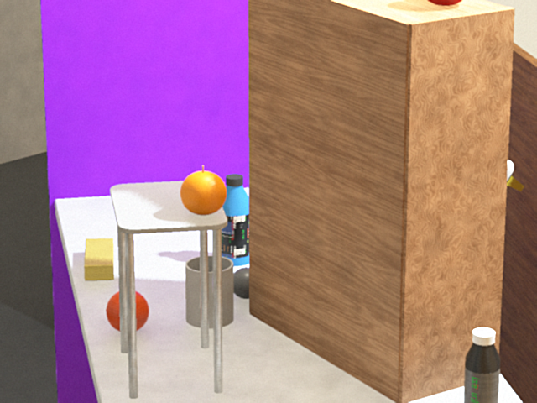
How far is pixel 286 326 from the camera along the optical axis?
2663mm

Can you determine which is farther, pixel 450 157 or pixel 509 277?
pixel 509 277

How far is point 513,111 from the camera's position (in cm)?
325.0

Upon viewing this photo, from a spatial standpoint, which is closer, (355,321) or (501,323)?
(355,321)

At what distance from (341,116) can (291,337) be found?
0.40 meters

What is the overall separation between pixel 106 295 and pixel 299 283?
0.38 m

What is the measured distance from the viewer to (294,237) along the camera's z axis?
2.60 m

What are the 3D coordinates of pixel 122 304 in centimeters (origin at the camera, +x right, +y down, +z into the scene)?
(-21.7, 15.3, 258.2)

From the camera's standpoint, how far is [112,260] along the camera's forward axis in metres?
2.90

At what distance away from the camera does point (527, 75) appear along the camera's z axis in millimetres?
3158

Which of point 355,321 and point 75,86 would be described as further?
point 75,86

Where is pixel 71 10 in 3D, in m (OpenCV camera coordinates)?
(-0.360, -0.349, 3.182)

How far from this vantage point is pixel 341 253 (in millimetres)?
2498

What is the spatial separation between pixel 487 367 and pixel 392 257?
0.647 ft

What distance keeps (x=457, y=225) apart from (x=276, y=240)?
1.138 feet

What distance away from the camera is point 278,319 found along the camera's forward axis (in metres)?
2.68

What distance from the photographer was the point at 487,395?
2.37 meters

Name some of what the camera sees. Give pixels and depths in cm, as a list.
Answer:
- bottle [236, 222]: 292.8 cm
